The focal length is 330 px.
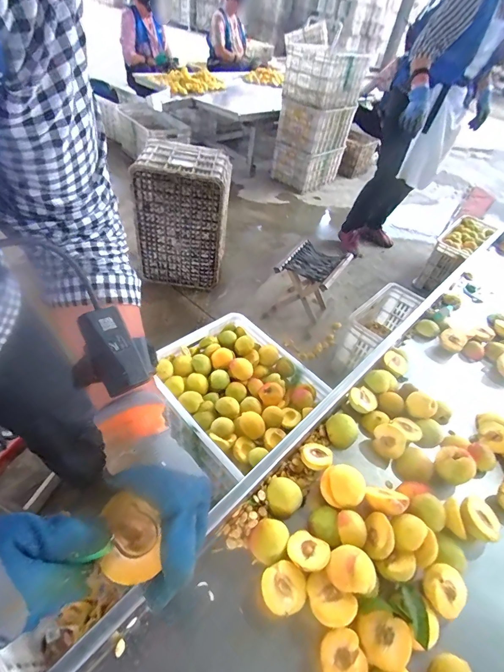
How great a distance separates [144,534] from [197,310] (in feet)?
3.861

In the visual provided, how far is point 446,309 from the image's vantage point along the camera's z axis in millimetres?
922

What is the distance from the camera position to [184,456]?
0.292 meters

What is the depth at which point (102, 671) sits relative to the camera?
0.406 meters

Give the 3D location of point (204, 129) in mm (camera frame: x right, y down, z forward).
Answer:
(-332, -1438, 2332)

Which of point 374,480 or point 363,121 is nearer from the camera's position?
point 374,480

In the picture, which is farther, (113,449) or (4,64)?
(113,449)

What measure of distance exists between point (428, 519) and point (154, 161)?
127.6cm

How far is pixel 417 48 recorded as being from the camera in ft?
3.595

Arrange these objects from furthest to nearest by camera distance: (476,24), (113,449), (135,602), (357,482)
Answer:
(476,24) → (357,482) → (135,602) → (113,449)

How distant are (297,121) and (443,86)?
870mm

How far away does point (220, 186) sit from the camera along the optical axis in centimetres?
113.7

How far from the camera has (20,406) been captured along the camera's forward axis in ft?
1.768

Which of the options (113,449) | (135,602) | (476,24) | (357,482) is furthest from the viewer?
(476,24)

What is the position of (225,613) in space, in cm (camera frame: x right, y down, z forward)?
(-3.5, 37.8, 45.5)

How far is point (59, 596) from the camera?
0.237 metres

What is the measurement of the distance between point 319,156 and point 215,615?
7.323ft

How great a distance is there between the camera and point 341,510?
0.518m

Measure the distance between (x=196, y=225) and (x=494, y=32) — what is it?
40.06 inches

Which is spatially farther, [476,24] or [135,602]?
[476,24]

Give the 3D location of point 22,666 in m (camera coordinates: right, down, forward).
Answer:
(-0.372, 0.534, 0.541)

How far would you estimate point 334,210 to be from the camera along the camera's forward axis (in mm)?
2358

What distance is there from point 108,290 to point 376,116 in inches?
100.17
